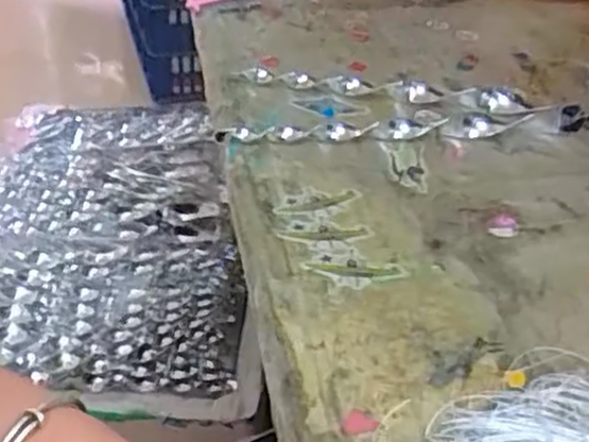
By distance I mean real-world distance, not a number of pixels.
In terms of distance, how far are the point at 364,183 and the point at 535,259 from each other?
13.0 cm

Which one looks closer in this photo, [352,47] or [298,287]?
[298,287]

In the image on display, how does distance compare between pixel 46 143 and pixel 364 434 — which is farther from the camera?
pixel 46 143

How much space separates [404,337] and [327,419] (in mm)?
72

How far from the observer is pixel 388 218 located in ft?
1.608

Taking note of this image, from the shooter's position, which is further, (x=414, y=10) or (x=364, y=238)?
(x=414, y=10)

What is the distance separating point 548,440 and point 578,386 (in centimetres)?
4.6

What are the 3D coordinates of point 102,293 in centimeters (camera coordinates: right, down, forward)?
(-21.8, 8.2, 83.8)

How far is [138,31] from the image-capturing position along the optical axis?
1965 mm

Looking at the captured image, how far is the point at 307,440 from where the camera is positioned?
0.355 meters

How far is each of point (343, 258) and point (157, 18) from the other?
1559 millimetres

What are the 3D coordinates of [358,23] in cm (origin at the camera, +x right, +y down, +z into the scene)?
(6.6, -20.5, 74.5)

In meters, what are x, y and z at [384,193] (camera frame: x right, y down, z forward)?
(0.064, -0.019, 0.511)

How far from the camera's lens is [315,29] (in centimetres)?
73.1

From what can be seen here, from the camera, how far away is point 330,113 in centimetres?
58.8

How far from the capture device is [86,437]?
0.299 m

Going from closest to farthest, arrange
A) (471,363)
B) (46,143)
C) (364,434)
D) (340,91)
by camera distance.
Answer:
(364,434) → (471,363) → (340,91) → (46,143)

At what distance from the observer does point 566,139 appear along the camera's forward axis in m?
0.585

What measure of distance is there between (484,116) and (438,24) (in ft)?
0.685

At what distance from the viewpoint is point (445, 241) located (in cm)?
47.5

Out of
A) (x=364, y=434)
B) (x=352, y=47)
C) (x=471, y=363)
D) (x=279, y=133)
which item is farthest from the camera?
(x=352, y=47)

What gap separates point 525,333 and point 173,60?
1.626 metres

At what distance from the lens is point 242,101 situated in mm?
602
